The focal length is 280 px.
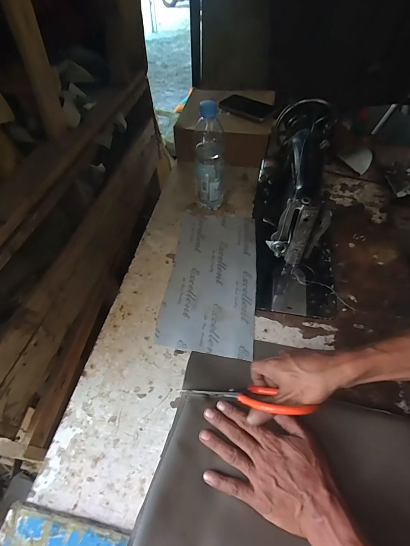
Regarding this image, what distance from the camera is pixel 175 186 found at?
758mm

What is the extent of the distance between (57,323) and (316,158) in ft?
2.094

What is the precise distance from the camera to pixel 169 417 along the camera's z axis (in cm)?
43.1

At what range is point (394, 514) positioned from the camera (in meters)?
0.335

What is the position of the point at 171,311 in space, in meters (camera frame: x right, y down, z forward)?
(-0.065, 0.074, 0.538)

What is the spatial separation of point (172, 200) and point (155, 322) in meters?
0.352

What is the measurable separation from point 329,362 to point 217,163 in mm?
449

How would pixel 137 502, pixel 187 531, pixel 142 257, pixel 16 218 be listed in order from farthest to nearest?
pixel 142 257, pixel 16 218, pixel 137 502, pixel 187 531

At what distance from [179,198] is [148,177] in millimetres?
364

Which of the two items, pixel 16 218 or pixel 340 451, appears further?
pixel 16 218

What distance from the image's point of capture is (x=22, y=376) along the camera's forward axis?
0.538 metres

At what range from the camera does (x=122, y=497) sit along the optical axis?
1.235ft

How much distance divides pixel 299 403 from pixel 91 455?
12.11 inches

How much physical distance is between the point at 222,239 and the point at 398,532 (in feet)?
1.719

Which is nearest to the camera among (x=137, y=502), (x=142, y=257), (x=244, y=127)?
(x=137, y=502)

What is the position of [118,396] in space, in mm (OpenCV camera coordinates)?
(-140, 201, 453)

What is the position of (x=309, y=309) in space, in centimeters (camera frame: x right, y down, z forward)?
(19.8, 7.0, 52.8)

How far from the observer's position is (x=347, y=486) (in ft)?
1.183

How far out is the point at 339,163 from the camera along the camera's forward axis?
2.519ft

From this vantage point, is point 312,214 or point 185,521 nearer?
point 185,521

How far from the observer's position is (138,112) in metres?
0.862

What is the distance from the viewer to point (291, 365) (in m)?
0.359

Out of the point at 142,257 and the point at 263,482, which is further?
the point at 142,257
